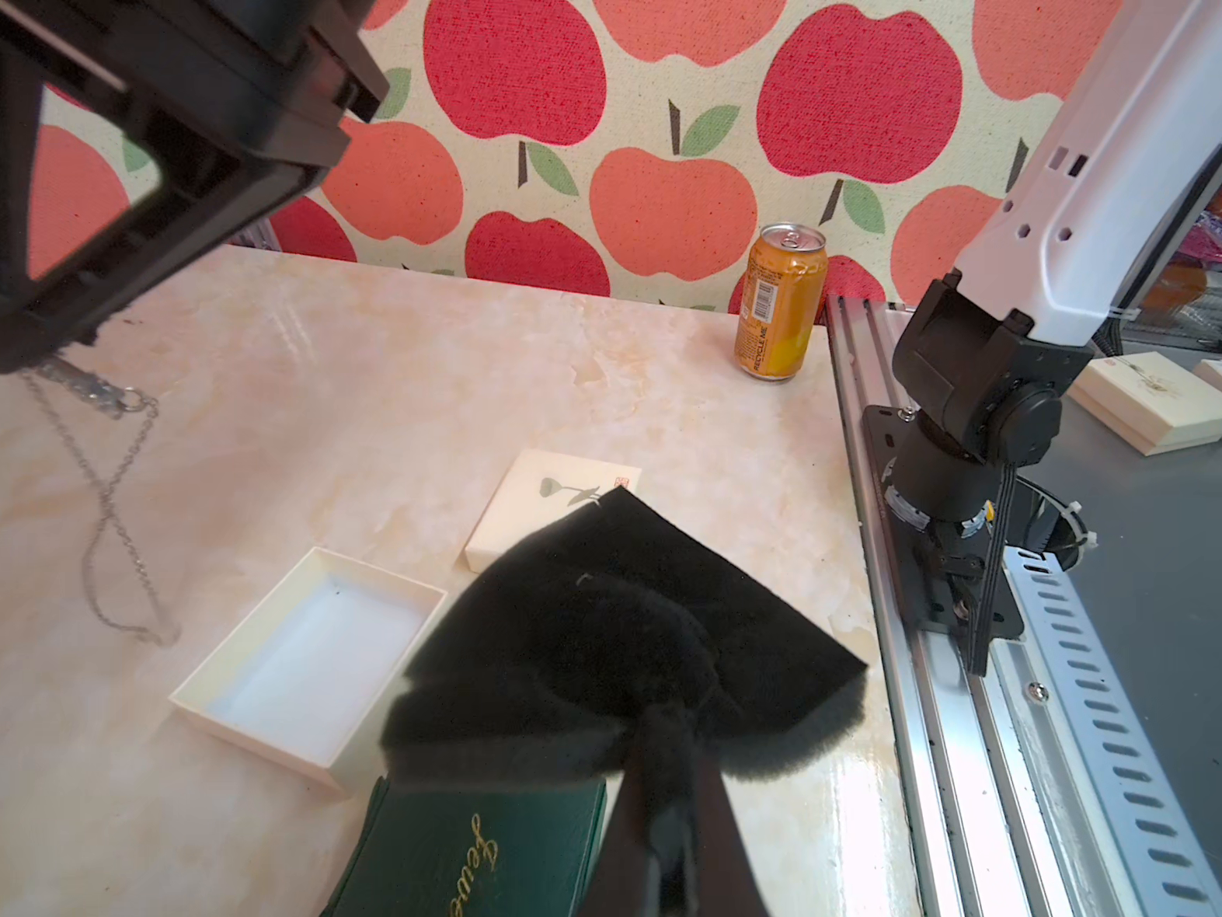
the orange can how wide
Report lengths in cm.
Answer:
around 6.5 cm
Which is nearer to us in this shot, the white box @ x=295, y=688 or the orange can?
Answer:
the white box
